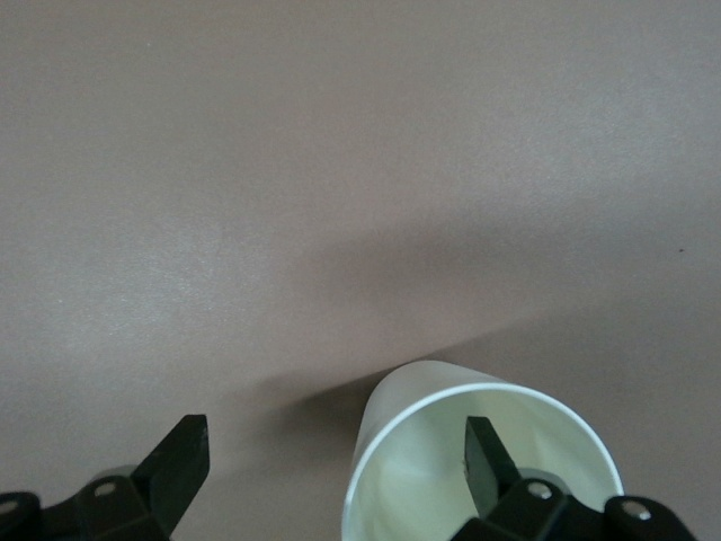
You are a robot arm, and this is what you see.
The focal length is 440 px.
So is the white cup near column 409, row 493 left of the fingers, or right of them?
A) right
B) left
A)
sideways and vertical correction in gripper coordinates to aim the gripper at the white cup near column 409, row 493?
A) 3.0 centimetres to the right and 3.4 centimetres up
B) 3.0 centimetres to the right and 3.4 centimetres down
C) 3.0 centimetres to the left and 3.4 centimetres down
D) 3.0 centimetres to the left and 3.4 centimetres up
B)
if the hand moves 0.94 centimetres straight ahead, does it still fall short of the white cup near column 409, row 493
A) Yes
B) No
A)
